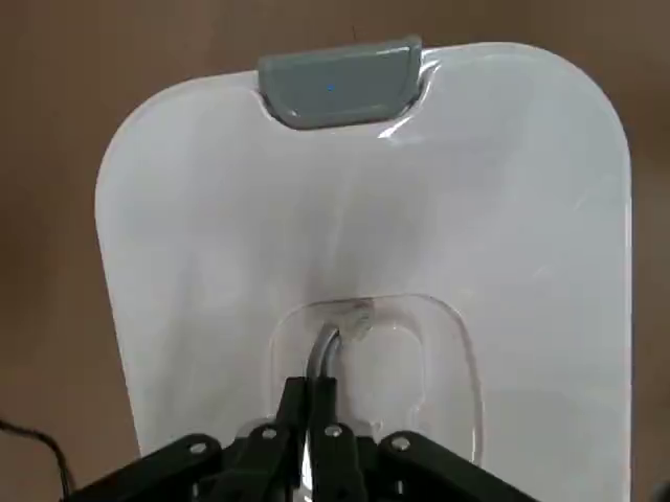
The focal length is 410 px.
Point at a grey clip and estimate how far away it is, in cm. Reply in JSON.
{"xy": [354, 84], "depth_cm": 15.6}
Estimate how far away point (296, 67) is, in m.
0.155
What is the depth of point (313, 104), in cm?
15.7
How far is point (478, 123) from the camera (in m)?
0.163
